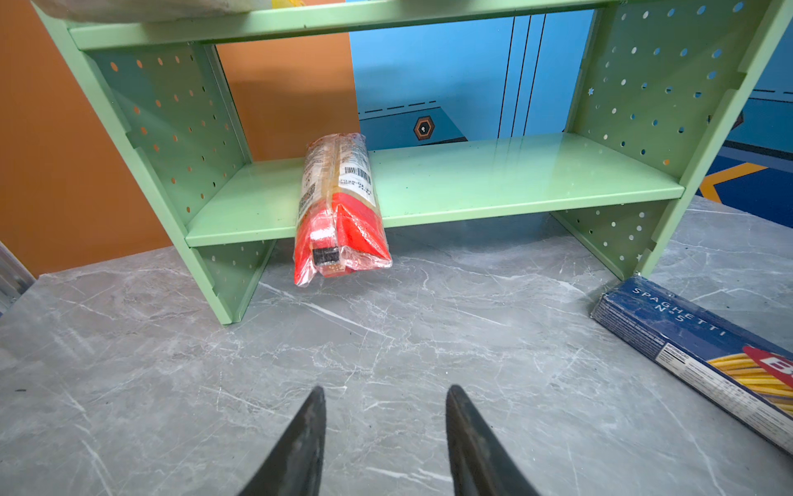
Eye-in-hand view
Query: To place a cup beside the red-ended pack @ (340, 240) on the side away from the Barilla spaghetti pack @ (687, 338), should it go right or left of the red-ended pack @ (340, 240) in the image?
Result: Left.
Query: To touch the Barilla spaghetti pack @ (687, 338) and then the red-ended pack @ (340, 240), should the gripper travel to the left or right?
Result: Left.
